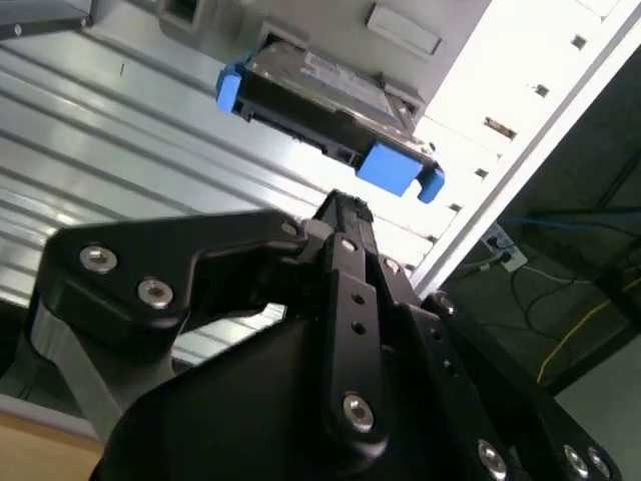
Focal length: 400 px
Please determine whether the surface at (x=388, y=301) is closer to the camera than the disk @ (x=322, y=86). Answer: Yep
